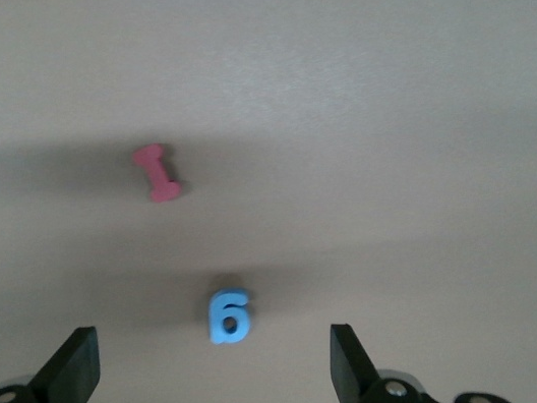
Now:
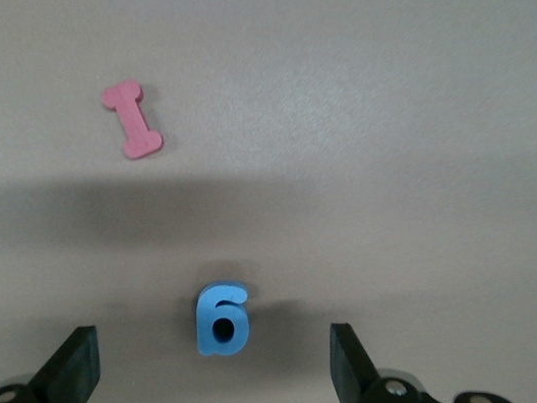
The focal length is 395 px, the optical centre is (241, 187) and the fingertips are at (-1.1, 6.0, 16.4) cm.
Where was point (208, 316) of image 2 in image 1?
[217, 316]
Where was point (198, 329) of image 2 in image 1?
[210, 325]
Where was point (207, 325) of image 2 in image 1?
[217, 322]
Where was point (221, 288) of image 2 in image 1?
[227, 295]
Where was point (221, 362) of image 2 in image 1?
[228, 347]
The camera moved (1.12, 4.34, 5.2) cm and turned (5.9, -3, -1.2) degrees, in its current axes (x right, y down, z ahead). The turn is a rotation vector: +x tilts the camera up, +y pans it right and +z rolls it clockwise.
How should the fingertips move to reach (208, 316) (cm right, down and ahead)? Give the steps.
Same point in image 1: (217, 316)
Lens distortion: small
With the camera's turn undone = (217, 316) rotated by (-5.9, 3, 1.2) degrees = (234, 362)
Shift in y = 362 − 316 = 46 px
Pixels from centre = 362 − 187 = 175 px
Depth = (focal length × move down − pixels from centre × move ahead) ÷ shift = (395 × 4.34 − 175 × 5.2) ÷ 46 = (1714.3 − 910) ÷ 46 = 804.3 ÷ 46 = 17.5 cm
Right of the camera = (x − centre x) × depth ÷ focal length = (208 − 241) × 17.5 ÷ 395 = -1.5 cm
Down from the camera = (y − centre y) × depth ÷ focal length = (316 − 187) × 17.5 ÷ 395 = 5.7 cm
From the fingertips = (right, down, depth) − fingertips = (-1.5, 5.7, 17.5) − (-1.1, 6.0, 16.4) = (-0.4, -0.3, 1.1) cm
Is that point where the fingertips would close? maybe
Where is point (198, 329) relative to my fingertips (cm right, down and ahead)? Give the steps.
Same point in image 1: (210, 325)
Lens distortion: small
With the camera's turn undone = (210, 325) rotated by (-5.9, 3, 1.2) degrees = (226, 372)
Shift in y = 372 − 329 = 43 px
Pixels from centre = 372 − 187 = 185 px
Depth = (focal length × move down − pixels from centre × move ahead) ÷ shift = (395 × 4.34 − 185 × 5.2) ÷ 43 = (1714.3 − 962) ÷ 43 = 752.3 ÷ 43 = 17.5 cm
Right of the camera = (x − centre x) × depth ÷ focal length = (198 − 241) × 17.5 ÷ 395 = -1.9 cm
Down from the camera = (y − centre y) × depth ÷ focal length = (329 − 187) × 17.5 ÷ 395 = 6.3 cm
From the fingertips = (right, down, depth) − fingertips = (-1.9, 6.3, 17.5) − (-1.1, 6.0, 16.4) = (-0.8, 0.3, 1.1) cm
Is that point where the fingertips would close? maybe
